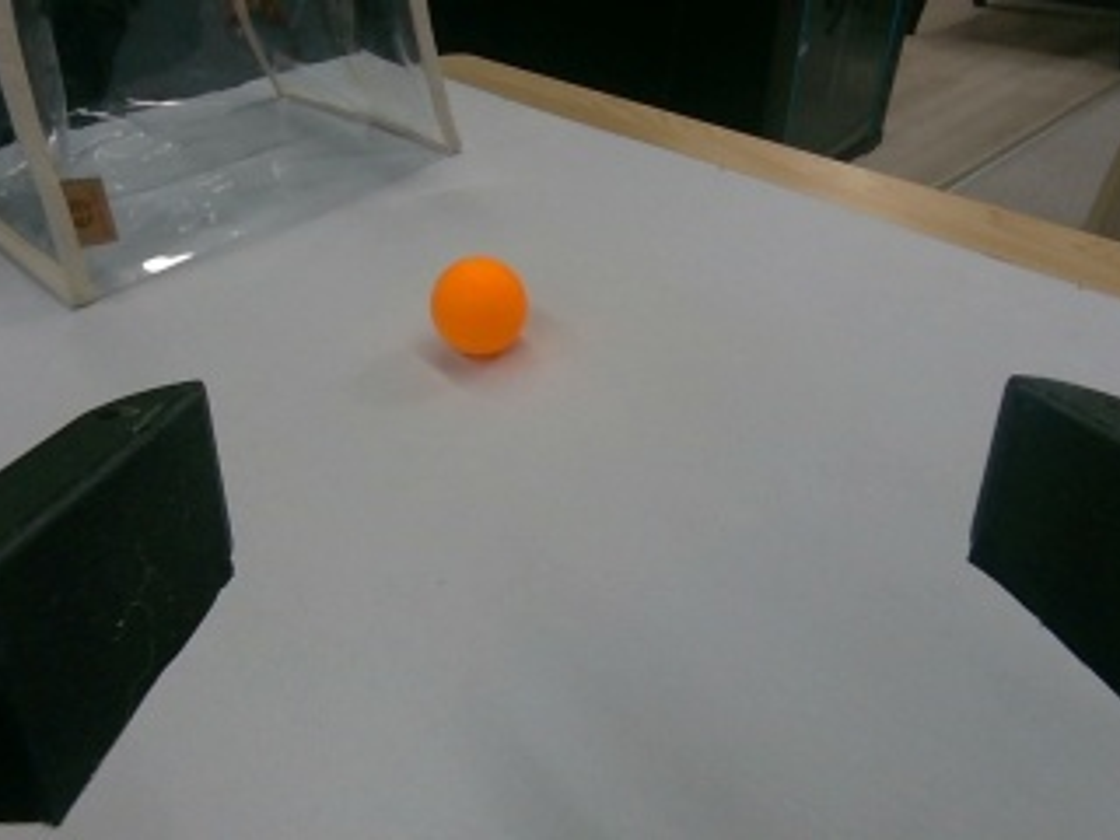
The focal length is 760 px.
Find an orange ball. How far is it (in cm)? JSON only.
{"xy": [481, 306], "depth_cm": 30.1}
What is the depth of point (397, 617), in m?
0.226
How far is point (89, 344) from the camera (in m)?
0.347
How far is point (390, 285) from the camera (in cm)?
37.4
